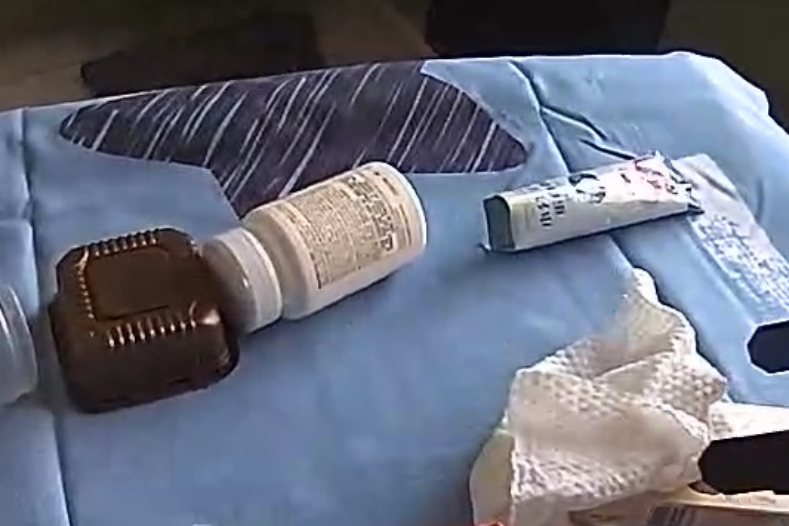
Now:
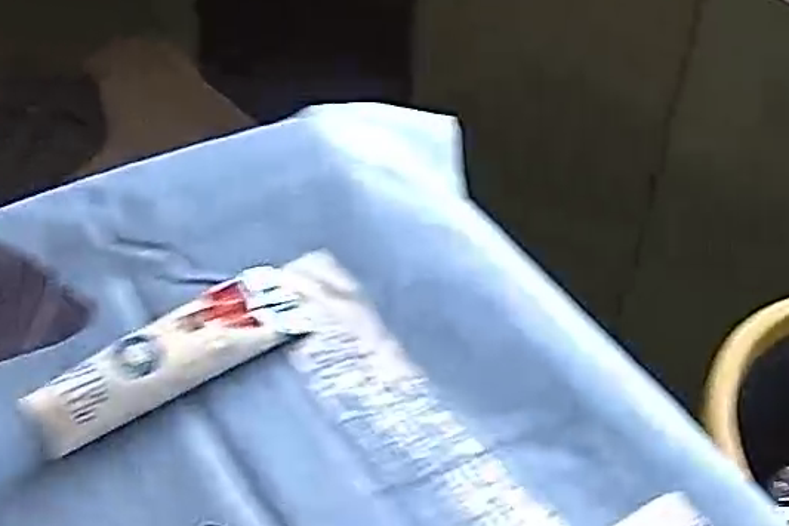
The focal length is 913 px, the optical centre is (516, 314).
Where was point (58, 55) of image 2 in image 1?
out of view
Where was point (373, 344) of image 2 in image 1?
[748, 231]
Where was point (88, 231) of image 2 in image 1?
[523, 92]
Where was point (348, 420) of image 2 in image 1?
[736, 278]
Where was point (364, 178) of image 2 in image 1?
[734, 110]
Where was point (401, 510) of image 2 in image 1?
hidden
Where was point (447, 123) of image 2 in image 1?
[760, 94]
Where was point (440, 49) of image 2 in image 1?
hidden
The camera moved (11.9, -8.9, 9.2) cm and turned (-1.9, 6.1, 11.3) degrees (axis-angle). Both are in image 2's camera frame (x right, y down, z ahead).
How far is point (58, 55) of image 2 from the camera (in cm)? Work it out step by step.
Same point in image 1: out of view, so can't triangulate
Depth by eye ≈ 166.6 cm
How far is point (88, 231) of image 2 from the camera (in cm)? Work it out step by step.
Same point in image 1: (523, 92)
Lens distortion: too large to triangulate
Depth by eye ≈ 37.5 cm
